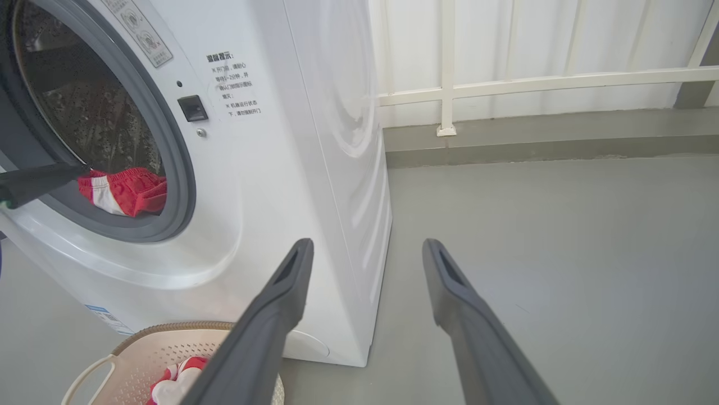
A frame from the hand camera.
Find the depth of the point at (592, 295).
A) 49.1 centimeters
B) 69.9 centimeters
A)
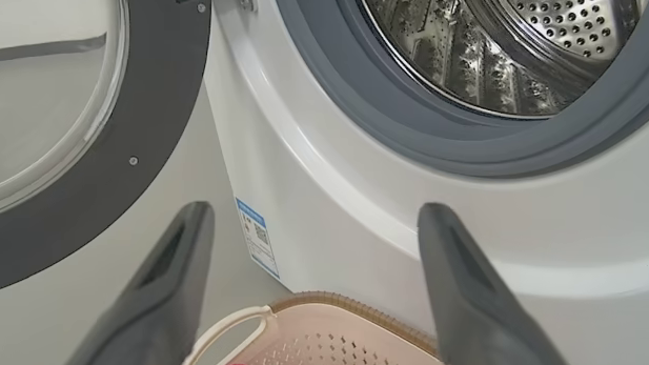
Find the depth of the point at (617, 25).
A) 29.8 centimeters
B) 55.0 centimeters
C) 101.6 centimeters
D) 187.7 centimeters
B)
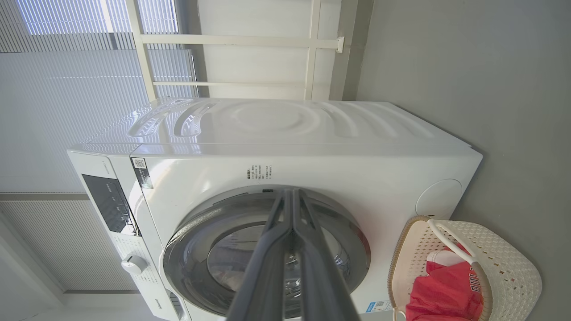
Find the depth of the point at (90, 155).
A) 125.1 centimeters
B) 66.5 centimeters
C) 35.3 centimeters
C)
